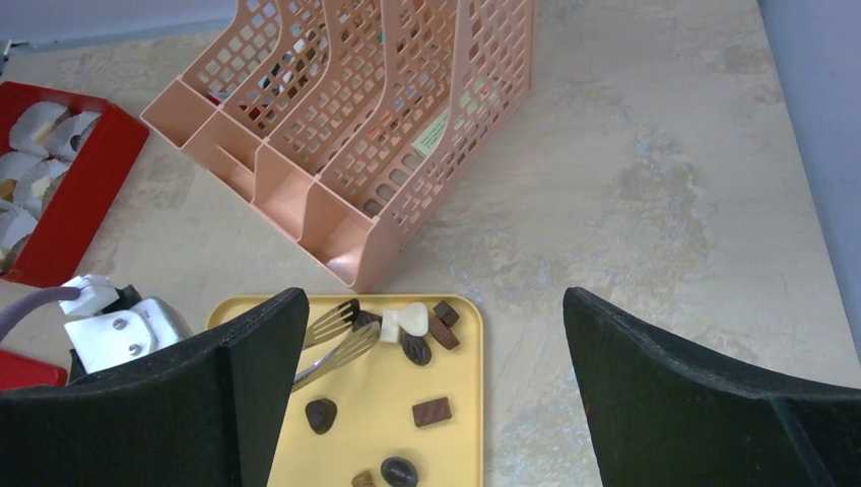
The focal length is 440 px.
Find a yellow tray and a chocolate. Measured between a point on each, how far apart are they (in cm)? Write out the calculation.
Yellow tray: pixel (375, 390), depth ≈ 44.3 cm
Chocolate: pixel (432, 411), depth ≈ 41.6 cm
Difference across the image ≈ 5.9 cm
Depth difference = 44.3 − 41.6 = 2.7 cm
Total distance = √(difference across the image² + depth difference²) = √(5.9² + 2.7²) = 6.5 cm
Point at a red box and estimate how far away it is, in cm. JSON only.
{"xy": [73, 215], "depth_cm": 53.7}
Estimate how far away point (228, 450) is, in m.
0.094
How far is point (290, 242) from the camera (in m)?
0.516
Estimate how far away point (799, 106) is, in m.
0.469
